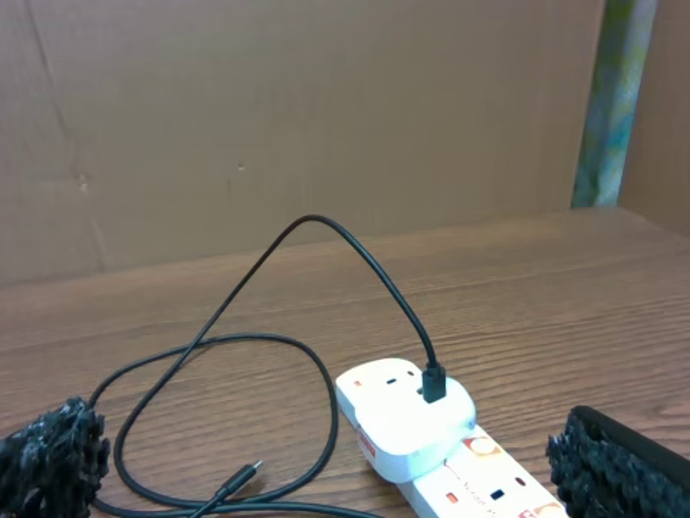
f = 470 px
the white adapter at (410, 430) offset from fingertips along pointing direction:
12.7 cm
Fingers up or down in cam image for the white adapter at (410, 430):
Down
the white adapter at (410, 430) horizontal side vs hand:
Right
